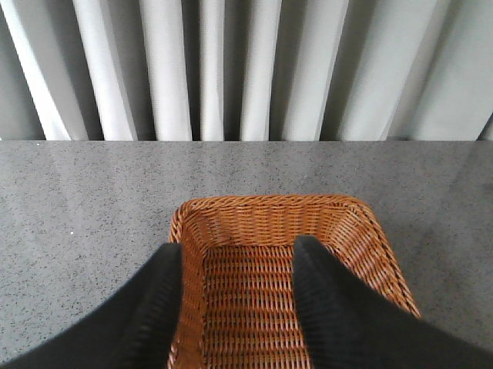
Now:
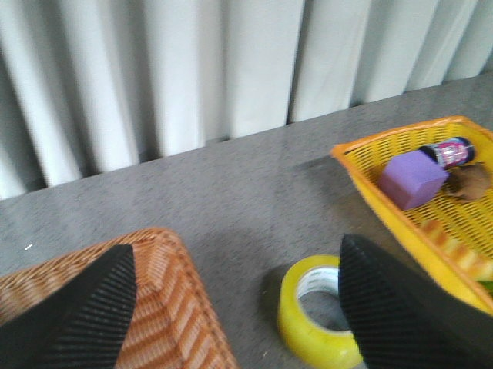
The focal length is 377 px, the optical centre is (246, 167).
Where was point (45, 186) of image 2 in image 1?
[239, 141]
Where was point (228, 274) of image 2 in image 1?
[406, 264]
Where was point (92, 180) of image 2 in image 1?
[280, 146]
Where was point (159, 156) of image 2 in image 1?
[339, 140]
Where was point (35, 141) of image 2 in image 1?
[248, 99]
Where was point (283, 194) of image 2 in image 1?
[470, 207]
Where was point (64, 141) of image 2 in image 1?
[269, 105]
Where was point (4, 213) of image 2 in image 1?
[208, 154]
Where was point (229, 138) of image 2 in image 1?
[411, 139]
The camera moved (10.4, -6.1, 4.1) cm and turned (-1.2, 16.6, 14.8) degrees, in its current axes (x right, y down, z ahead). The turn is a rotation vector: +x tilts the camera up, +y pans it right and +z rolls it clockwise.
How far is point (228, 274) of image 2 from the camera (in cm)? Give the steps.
In image 1: (406, 264)
Lens distortion: small
With the camera's turn undone = (406, 264) rotated by (1.2, -16.6, -14.8) degrees = (305, 221)
Parallax in x = 305 - 228 = 77 px
Pixels from centre = 305 - 246 = 59 px
Depth = (focal length · move right - pixels from centre · move ahead) / parallax = (377 · 10.4 - 59 · 4.1) / 77 = (3920.8 - 241.9) / 77 = 3678.9 / 77 = 47.8 cm
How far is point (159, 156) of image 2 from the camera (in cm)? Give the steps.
In image 1: (339, 140)
Lens distortion: small
With the camera's turn undone = (339, 140) rotated by (1.2, -16.6, -14.8) degrees = (218, 124)
Parallax in x = 218 - 159 = 59 px
Pixels from centre = 218 - 246 = -28 px
Depth = (focal length · move right - pixels from centre · move ahead) / parallax = (377 · 10.4 - (-28) · 4.1) / 59 = (3920.8 - (-114.8)) / 59 = 4035.6 / 59 = 68.4 cm
